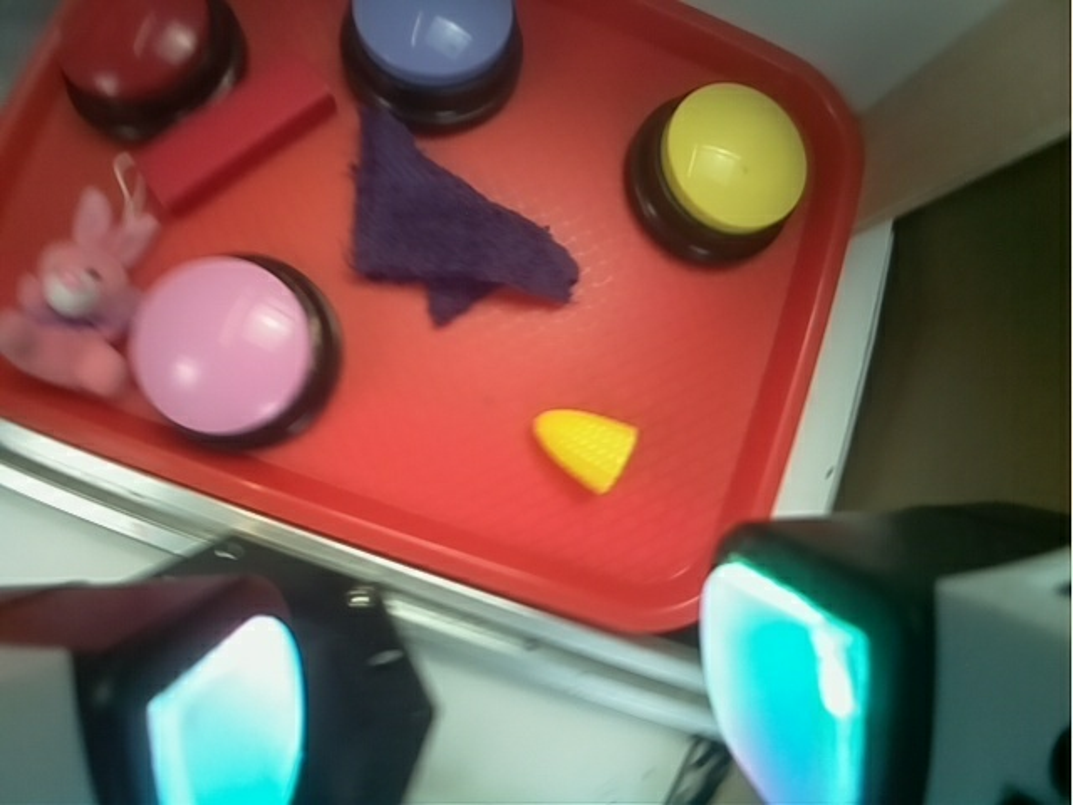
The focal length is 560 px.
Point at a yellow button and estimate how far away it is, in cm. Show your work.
Location: (731, 160)
Edge pixels: (679, 103), (789, 214)
Size in pixels = sqrt((789 - 679)^2 + (214 - 103)^2) = 156 px
True size ≈ 6.9 cm
Distance = focal length * true size / size in pixels = 560 * 6.9 / 156 = 24.8 cm
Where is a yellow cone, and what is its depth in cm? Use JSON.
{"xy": [585, 450], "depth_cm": 23.4}
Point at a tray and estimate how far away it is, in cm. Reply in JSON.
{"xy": [505, 537], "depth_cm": 25.4}
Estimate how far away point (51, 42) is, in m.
0.227
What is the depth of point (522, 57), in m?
0.251
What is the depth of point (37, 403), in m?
0.222
